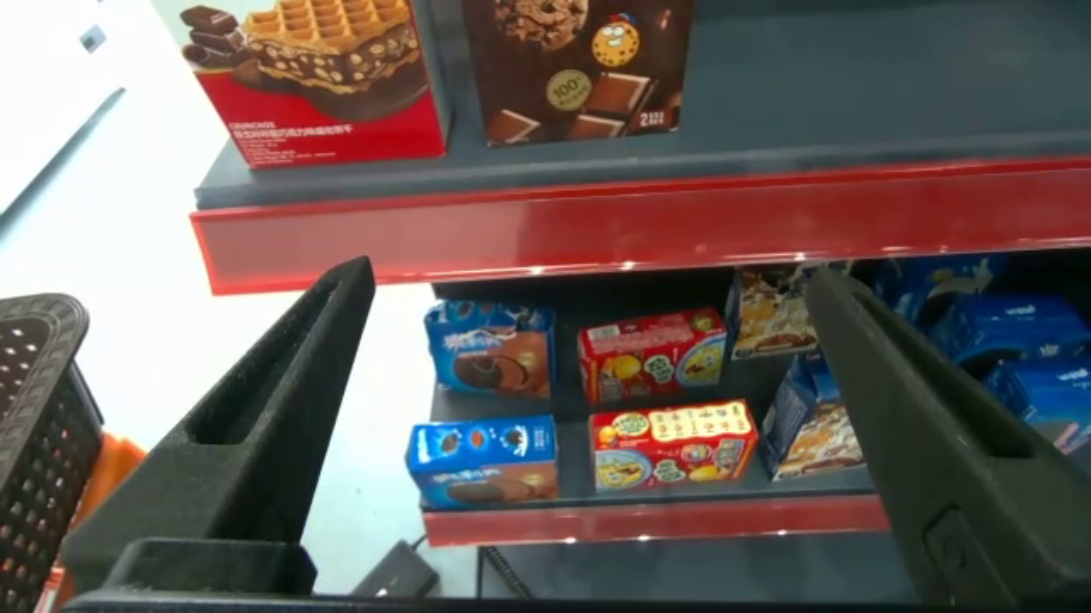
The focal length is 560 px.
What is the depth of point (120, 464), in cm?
31.9
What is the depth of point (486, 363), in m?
0.583
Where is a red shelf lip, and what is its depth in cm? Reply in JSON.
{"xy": [914, 210], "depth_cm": 23.6}
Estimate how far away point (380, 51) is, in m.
0.216
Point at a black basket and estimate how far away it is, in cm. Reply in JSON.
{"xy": [51, 419], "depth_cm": 27.0}
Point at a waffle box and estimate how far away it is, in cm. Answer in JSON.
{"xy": [316, 68], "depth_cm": 22.0}
